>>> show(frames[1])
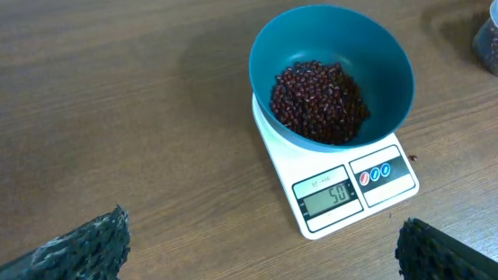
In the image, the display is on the right.
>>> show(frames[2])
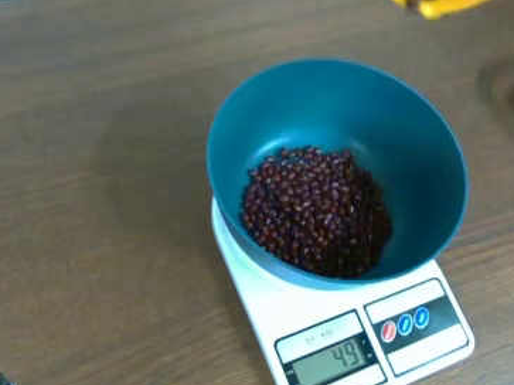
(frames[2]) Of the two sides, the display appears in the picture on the right.
